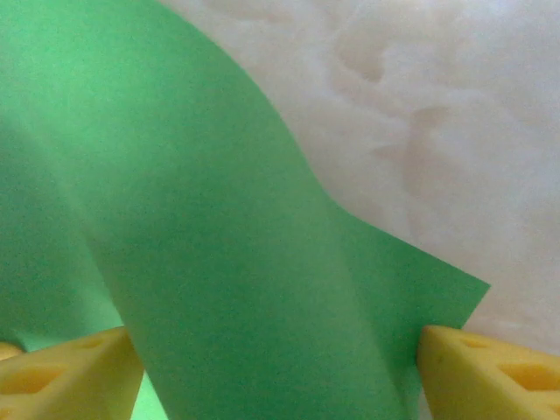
TCP approach distance the green paper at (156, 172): 2.3 centimeters
wrist-cam TCP alignment to the green paper: left: 3.5 centimeters and up: 4.1 centimeters
